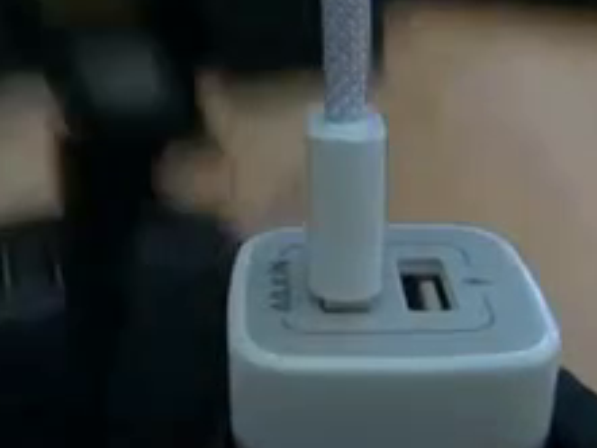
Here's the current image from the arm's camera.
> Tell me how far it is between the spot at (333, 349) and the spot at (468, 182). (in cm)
Approximately 27.8 centimeters.
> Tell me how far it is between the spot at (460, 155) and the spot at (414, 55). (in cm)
Approximately 6.7 centimeters.
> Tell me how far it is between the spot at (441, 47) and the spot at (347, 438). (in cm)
Approximately 35.2 centimeters.
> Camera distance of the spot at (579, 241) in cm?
Approximately 33.5 centimeters.
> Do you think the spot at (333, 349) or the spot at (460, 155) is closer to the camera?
The spot at (333, 349).
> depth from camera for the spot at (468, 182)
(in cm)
Approximately 34.8 centimeters.
